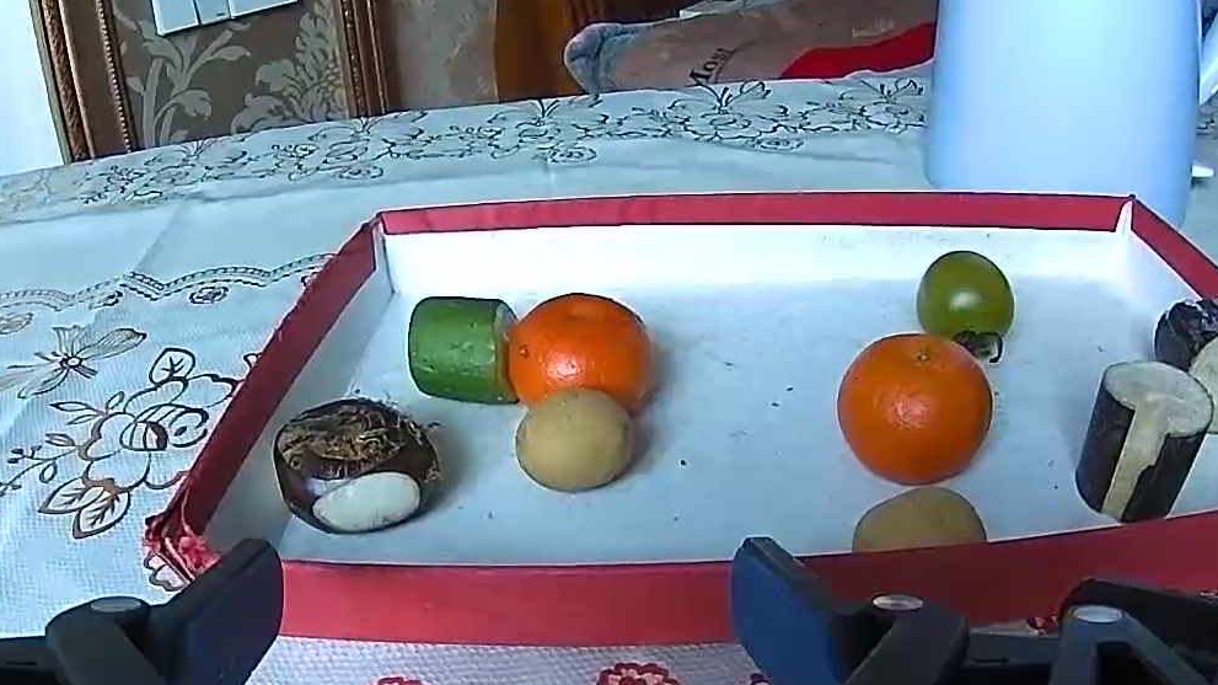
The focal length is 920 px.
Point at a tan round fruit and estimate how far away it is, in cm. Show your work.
Position in the image: (575, 439)
Endpoints: (515, 440), (633, 440)
Size in pixels = 633 - 515 = 118 px
Physical size ≈ 3.1 cm
Depth = focal length * physical size / size in pixels = 920 * 3.1 / 118 = 24.2 cm
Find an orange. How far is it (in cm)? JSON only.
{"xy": [917, 400], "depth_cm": 22.2}
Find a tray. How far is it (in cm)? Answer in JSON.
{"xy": [760, 295], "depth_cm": 33.8}
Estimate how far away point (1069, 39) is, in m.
0.349
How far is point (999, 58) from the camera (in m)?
0.375
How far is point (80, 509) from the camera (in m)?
0.261
